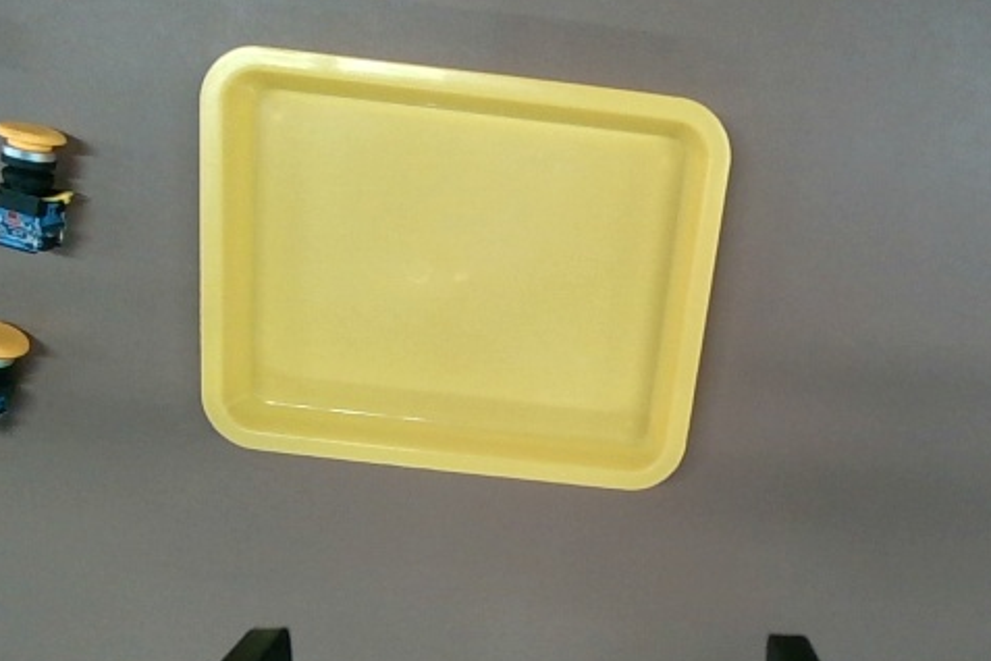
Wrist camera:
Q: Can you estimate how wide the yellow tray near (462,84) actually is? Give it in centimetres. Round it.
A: Around 34cm, I'd say.
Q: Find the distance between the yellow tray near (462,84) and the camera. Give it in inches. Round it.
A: Roughly 20in from the viewpoint.
